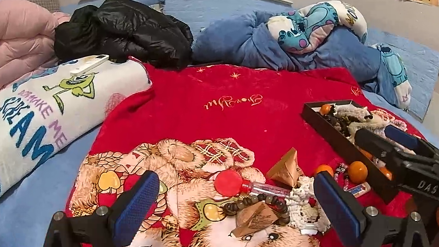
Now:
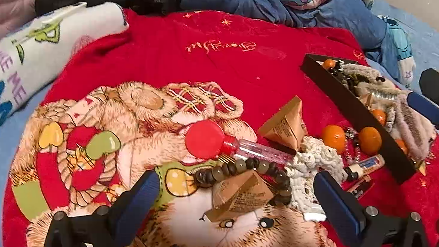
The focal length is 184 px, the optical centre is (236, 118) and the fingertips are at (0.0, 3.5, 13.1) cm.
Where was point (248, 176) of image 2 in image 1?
[259, 204]
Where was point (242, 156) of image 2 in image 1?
[255, 193]
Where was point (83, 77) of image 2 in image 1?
[122, 132]
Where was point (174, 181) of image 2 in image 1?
[210, 212]
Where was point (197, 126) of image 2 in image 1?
[221, 174]
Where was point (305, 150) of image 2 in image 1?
[300, 186]
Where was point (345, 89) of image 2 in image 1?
[337, 132]
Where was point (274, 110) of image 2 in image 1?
[277, 158]
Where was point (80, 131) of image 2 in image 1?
[133, 178]
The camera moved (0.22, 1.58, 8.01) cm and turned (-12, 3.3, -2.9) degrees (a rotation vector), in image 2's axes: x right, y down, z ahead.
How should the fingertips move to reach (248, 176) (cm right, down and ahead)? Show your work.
Same point in image 1: (259, 204)
Lens distortion: too large to triangulate
Estimated depth ≈ 11.4 cm
Right of the camera = (x − centre x) × depth / focal length = (248 − 236) × 11.4 / 184 = 0.7 cm
Down from the camera = (y − centre y) × depth / focal length = (176 − 118) × 11.4 / 184 = 3.6 cm
From the fingertips = (right, down, depth) − fingertips = (0.7, 3.6, 11.4) − (0.0, 3.5, 13.1) = (0.7, 0.1, -1.7) cm
If I closed now, would that point be between the fingertips? yes
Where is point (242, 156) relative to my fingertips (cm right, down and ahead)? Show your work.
Same point in image 1: (255, 193)
Lens distortion: small
With the camera's turn undone = (255, 193) rotated by (12, -3.3, 2.9) degrees = (241, 151)
Shift in y = 151 − 156 = -5 px, too small to triangulate
Estimated depth ≈ 16.6 cm
Right of the camera = (x − centre x) × depth / focal length = (242 − 236) × 16.6 / 184 = 0.5 cm
Down from the camera = (y − centre y) × depth / focal length = (156 − 118) × 16.6 / 184 = 3.4 cm
From the fingertips = (right, down, depth) − fingertips = (0.5, 3.4, 16.6) − (0.0, 3.5, 13.1) = (0.5, -0.1, 3.5) cm
If I closed now, would that point be between the fingertips? no
